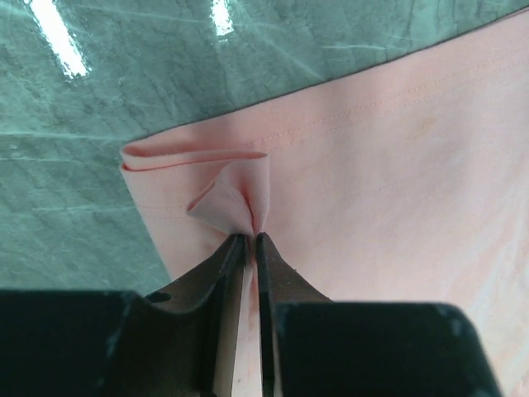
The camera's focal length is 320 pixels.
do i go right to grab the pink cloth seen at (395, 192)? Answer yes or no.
Yes.
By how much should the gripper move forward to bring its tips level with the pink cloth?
1.9 in.
